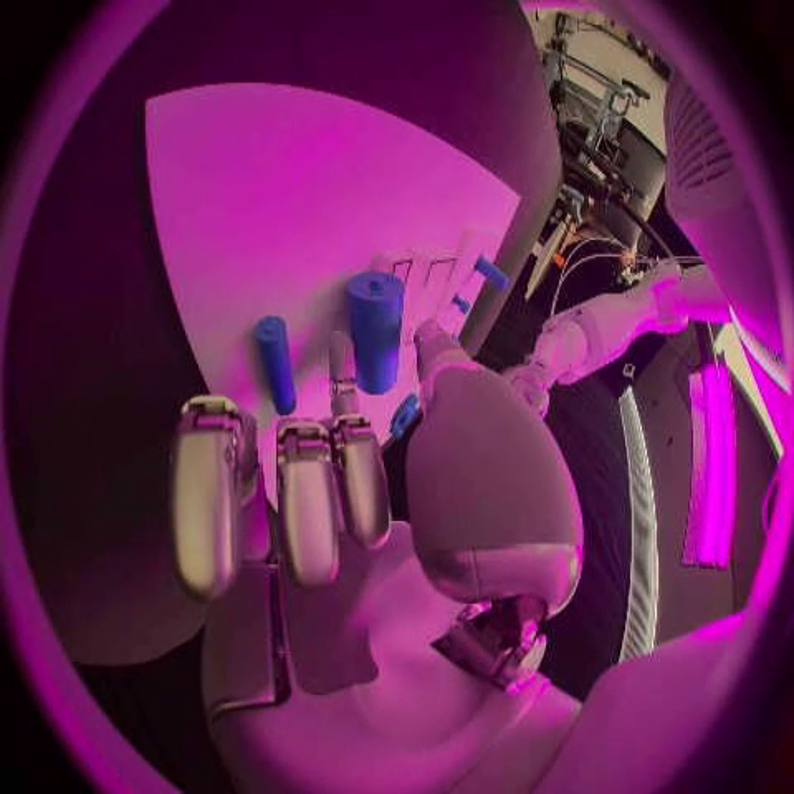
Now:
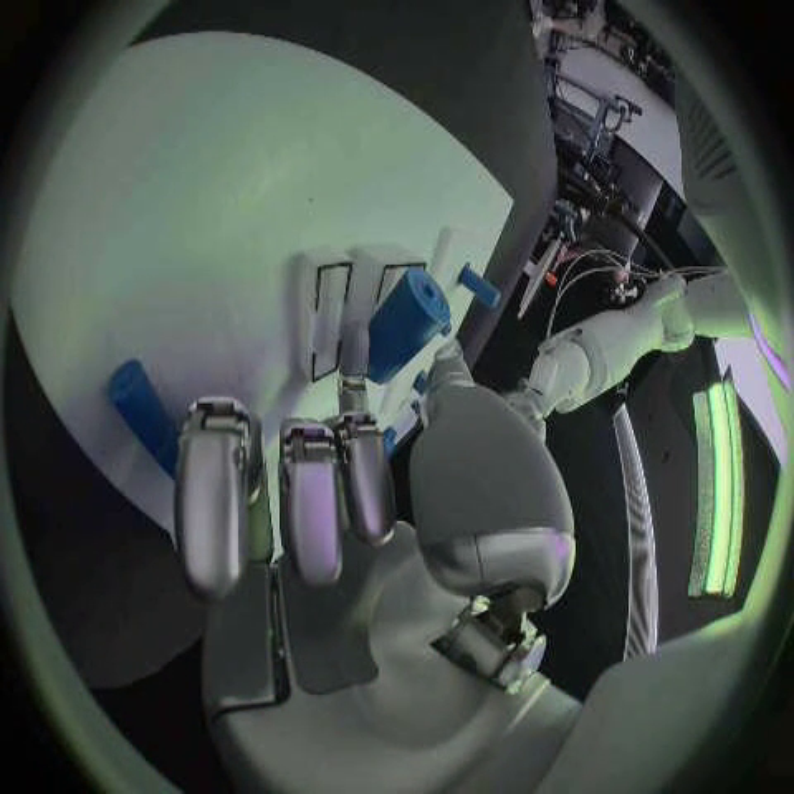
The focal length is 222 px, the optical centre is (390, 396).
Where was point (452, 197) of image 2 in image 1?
[472, 205]
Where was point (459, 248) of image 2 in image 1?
[475, 242]
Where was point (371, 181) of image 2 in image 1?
[422, 202]
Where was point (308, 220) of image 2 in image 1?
[384, 230]
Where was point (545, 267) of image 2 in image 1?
[551, 249]
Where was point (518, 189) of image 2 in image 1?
[523, 185]
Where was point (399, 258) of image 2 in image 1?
[439, 256]
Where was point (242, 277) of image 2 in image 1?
[343, 266]
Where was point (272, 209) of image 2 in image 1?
[366, 222]
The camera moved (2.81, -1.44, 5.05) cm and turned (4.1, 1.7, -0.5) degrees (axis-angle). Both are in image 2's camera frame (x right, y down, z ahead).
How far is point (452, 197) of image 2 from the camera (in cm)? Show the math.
Same point in image 1: (472, 205)
Lens distortion: too large to triangulate
Depth by eye ≈ 13.7 cm
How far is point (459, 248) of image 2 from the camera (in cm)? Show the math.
Same point in image 1: (475, 242)
Lens distortion: too large to triangulate
Depth by eye ≈ 17.9 cm
